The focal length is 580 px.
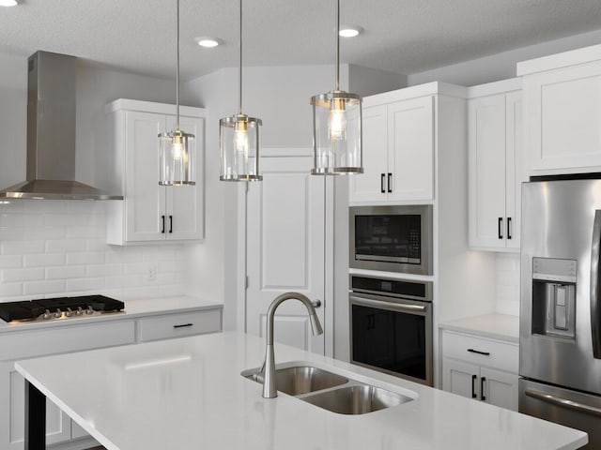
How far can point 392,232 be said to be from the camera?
384 cm

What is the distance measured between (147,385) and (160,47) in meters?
2.44

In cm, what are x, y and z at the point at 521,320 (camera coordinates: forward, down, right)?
(299, 49, 114)

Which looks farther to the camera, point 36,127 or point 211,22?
point 36,127

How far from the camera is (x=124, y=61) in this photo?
421 centimetres

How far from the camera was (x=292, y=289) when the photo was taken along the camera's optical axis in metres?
4.27

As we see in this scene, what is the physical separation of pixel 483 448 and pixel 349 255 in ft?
8.29

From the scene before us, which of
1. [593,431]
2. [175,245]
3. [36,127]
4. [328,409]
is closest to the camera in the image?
[328,409]

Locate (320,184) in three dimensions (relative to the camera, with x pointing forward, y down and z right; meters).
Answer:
(4.20, -0.30, 0.15)

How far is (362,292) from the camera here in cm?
403

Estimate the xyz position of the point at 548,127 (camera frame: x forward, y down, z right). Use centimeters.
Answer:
(298, -51, 128)

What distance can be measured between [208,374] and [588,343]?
1.75m

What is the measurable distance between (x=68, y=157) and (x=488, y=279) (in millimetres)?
3035

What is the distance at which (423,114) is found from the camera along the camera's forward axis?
3652 millimetres

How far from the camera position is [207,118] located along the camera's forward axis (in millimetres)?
4617

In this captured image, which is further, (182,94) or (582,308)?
(182,94)

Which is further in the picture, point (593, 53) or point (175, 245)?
point (175, 245)

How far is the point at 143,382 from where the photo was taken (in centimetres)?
229

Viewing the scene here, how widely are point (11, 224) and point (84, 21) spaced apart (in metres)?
1.59

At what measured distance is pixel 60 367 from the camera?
8.30 ft

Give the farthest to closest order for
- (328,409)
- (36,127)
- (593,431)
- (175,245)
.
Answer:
(175,245) > (36,127) > (593,431) > (328,409)

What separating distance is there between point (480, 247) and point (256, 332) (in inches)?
68.4

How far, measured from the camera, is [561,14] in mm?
3213
